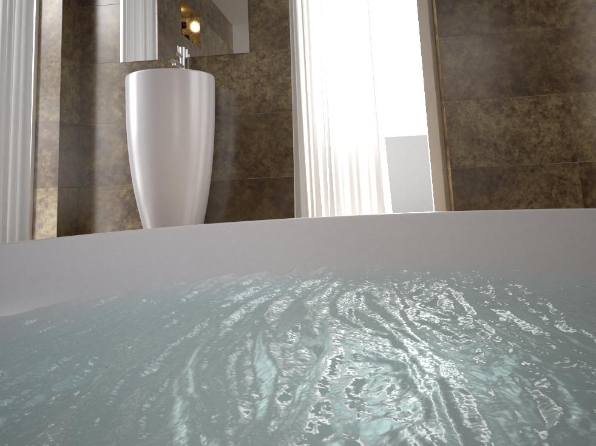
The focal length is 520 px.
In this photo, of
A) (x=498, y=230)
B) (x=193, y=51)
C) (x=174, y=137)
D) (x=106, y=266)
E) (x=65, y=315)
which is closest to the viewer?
(x=65, y=315)

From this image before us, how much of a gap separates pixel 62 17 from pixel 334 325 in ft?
8.80

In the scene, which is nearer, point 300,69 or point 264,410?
point 264,410

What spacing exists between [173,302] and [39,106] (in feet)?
7.34

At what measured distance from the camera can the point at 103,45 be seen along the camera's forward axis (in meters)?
2.95

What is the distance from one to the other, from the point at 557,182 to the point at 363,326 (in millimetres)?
2256

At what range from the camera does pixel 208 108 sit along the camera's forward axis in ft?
8.57

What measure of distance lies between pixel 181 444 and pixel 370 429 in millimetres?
164

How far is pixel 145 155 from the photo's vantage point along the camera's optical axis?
2518 mm

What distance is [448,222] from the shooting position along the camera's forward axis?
1431 millimetres

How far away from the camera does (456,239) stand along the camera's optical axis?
140cm

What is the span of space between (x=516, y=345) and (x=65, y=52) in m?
2.85

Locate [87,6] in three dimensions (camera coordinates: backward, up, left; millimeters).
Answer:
(-2941, 1271, 1261)

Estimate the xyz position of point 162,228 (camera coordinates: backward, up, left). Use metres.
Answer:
(-1.35, -0.01, 0.34)

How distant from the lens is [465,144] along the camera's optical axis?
2.74 meters

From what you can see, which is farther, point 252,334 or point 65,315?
point 65,315

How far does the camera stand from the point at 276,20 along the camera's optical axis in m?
2.81

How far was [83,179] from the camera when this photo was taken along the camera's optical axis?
3.01 metres

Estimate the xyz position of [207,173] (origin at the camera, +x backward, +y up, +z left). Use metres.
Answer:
(-2.68, 0.25, 0.46)

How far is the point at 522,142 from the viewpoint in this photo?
270cm

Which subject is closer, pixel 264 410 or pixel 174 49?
pixel 264 410

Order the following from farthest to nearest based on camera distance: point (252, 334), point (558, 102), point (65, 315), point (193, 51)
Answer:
point (193, 51)
point (558, 102)
point (65, 315)
point (252, 334)

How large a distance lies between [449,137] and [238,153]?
3.74 feet
